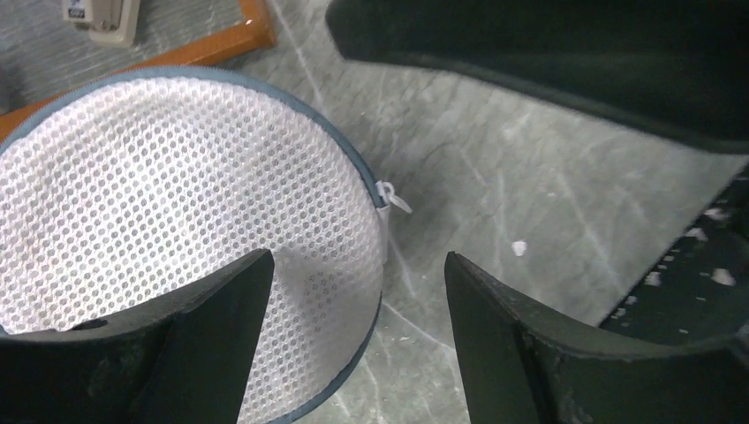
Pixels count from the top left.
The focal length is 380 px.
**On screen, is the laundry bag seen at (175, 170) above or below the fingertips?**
Above.

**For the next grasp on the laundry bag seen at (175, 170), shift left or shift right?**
Left.

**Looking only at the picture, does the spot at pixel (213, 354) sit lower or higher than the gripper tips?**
Lower.

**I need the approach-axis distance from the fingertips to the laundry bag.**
About 2.9 centimetres.

